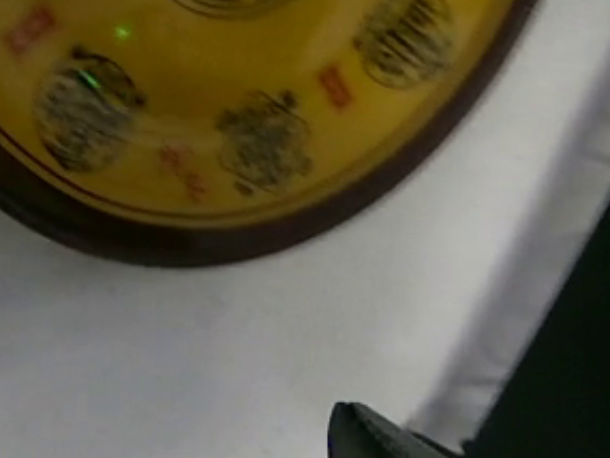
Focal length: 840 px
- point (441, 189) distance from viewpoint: 23.6 cm.
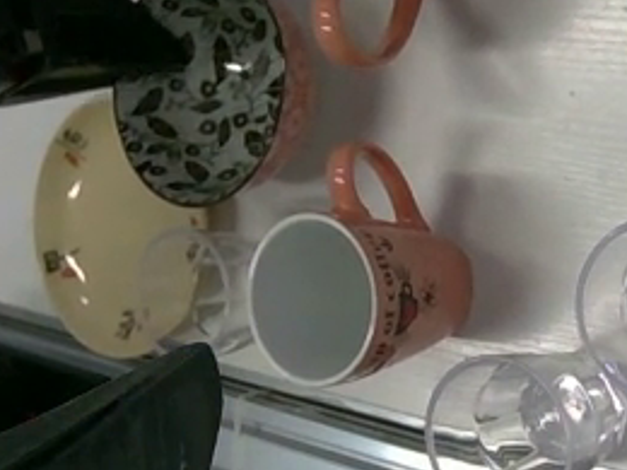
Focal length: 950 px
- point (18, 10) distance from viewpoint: 42.9 cm.
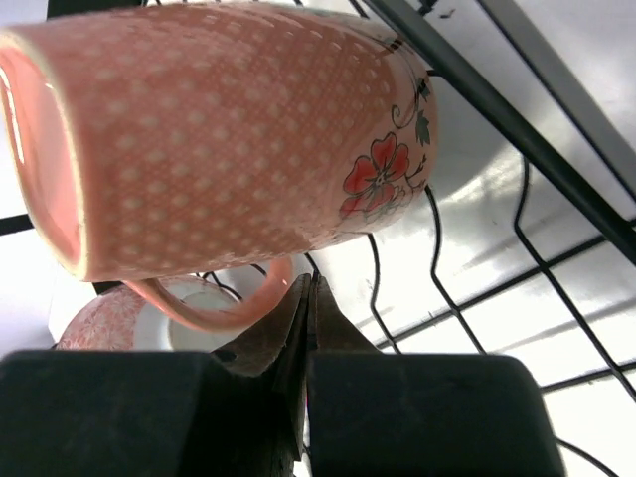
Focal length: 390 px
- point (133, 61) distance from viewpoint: 7.4 cm.
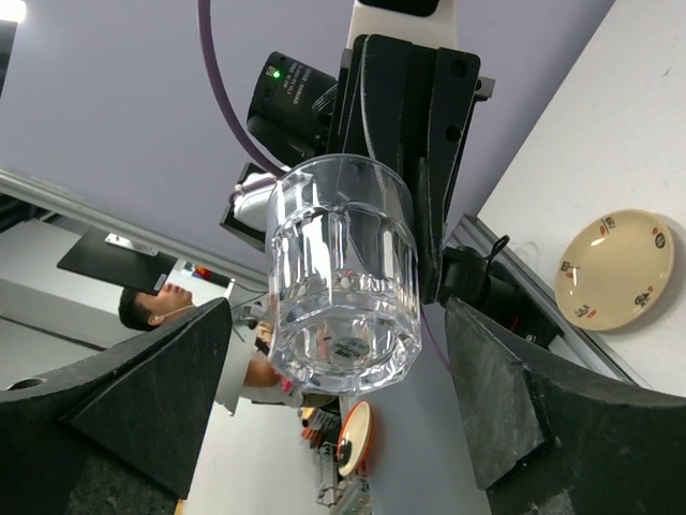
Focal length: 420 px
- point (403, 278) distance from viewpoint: 13.6 cm.
